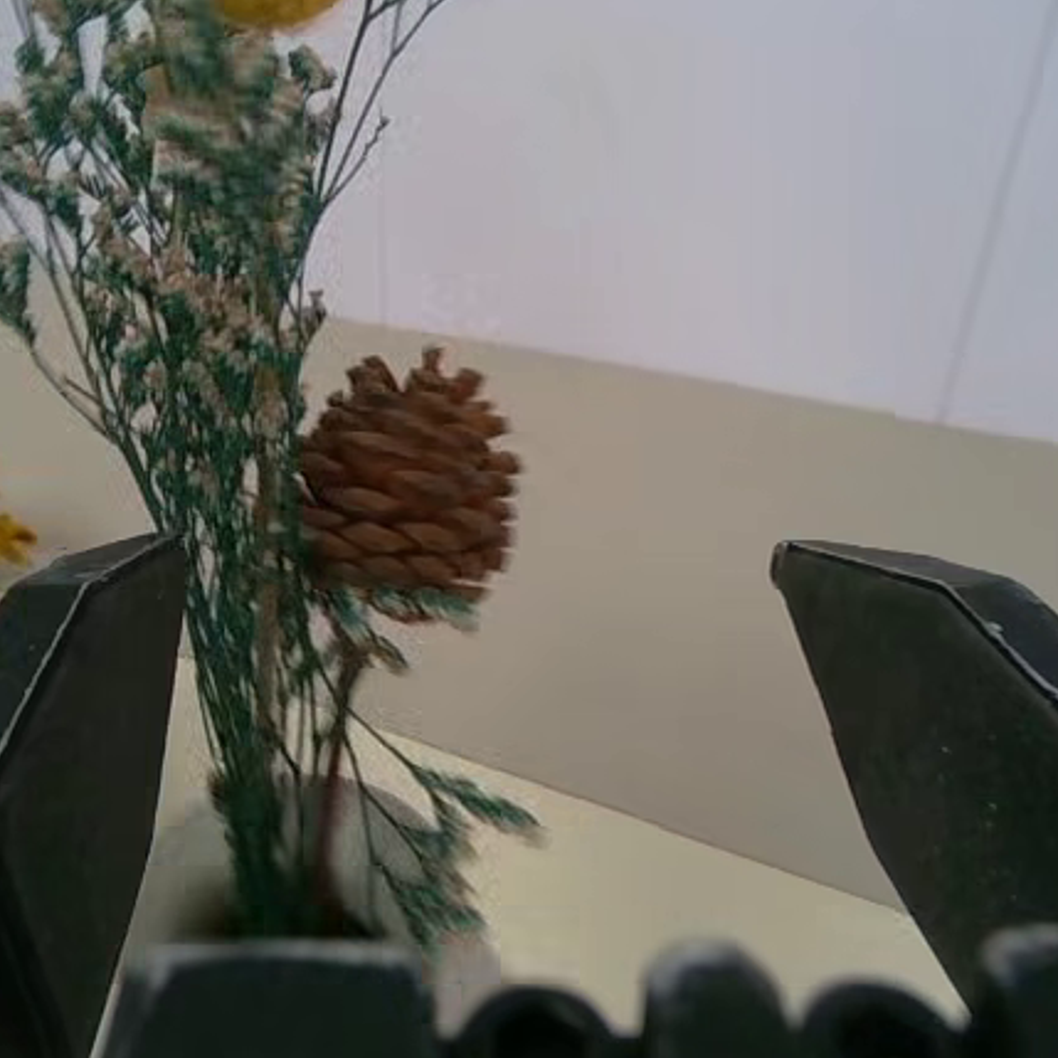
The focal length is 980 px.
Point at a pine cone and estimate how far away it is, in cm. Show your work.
Pixel: (403, 484)
Endpoints: (304, 485), (514, 485)
Size in the image = 514 − 304 = 210 px
Real size ≈ 3.5 cm
Distance from the camera = focal length × real size ÷ size in the image = 980 × 3.5 ÷ 210 = 16.3 cm
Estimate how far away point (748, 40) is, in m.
0.547
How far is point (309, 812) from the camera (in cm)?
18.7
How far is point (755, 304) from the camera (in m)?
0.599
